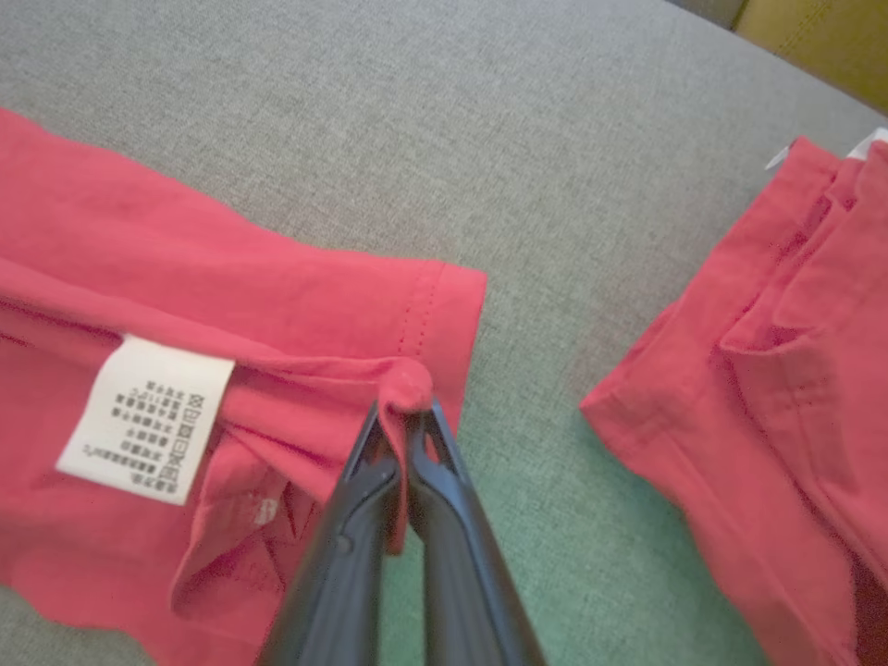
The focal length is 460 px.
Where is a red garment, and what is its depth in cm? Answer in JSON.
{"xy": [9, 248], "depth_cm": 12.6}
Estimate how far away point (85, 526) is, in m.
0.12
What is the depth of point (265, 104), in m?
0.17
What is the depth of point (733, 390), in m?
0.12
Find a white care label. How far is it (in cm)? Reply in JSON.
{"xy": [178, 387], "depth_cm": 10.3}
